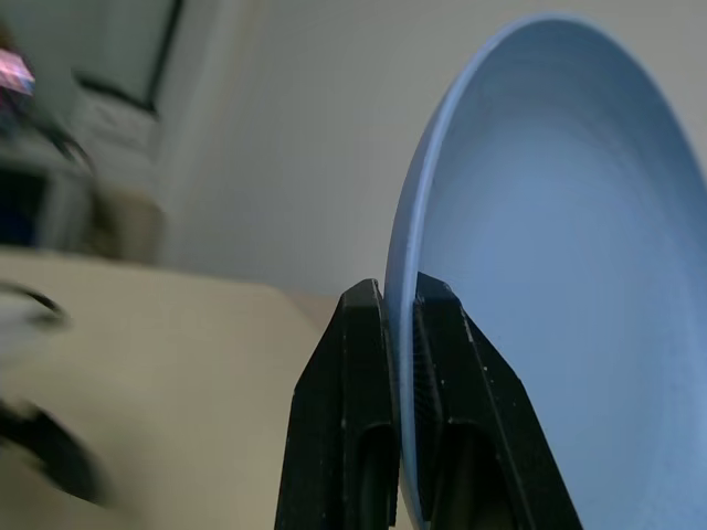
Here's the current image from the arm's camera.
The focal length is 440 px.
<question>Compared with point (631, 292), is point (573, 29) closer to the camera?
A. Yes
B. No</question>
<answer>A</answer>
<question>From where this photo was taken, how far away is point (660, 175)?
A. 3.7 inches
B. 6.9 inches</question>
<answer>B</answer>
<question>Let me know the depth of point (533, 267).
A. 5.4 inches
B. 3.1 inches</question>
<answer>A</answer>
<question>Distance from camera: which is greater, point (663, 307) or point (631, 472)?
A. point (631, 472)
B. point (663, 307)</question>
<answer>B</answer>
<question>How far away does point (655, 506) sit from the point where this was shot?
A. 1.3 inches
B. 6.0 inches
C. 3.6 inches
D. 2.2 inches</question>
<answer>B</answer>
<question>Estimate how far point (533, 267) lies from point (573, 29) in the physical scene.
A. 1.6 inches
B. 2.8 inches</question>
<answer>B</answer>
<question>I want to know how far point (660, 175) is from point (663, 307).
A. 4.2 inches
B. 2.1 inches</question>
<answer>B</answer>
